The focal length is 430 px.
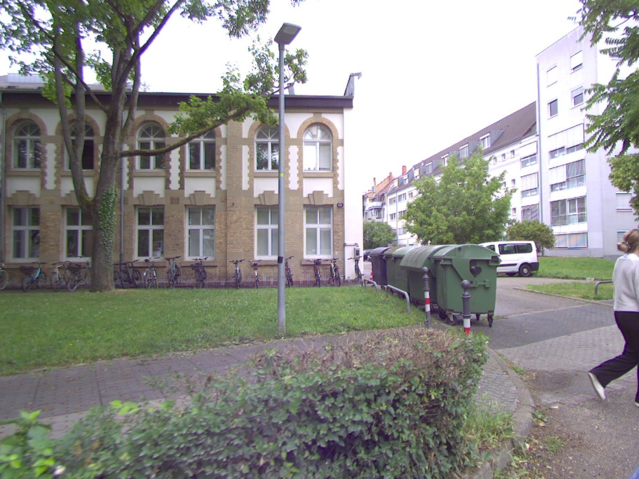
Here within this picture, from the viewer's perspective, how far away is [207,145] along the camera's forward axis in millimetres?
22348

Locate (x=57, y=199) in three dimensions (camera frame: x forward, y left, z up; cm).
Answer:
(1759, 1072, 156)

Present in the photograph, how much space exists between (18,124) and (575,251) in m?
40.7

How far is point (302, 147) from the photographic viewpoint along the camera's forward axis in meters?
18.3

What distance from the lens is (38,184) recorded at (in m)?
17.6

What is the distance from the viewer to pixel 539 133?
42.0 m

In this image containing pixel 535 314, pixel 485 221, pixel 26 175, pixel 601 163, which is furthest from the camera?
pixel 601 163

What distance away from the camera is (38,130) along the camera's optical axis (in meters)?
17.6

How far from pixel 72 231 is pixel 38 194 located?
257 centimetres

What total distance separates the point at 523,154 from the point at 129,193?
40126mm

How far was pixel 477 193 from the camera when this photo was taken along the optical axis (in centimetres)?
3159

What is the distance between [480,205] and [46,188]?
92.7 ft

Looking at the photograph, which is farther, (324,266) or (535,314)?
(324,266)

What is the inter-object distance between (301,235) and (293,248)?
2.10 feet

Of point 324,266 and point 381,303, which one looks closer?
point 381,303

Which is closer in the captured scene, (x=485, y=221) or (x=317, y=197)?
(x=317, y=197)

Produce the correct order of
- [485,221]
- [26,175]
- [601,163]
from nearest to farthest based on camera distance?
[26,175]
[485,221]
[601,163]

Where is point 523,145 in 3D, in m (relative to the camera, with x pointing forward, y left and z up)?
(44.35, -21.39, 9.44)

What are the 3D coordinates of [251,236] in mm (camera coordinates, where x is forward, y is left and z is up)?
(18068, 2862, 124)

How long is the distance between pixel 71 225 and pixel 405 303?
15.0m

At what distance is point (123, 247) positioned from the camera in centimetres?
1771

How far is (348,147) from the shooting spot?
60.1ft

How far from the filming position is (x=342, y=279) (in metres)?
18.1
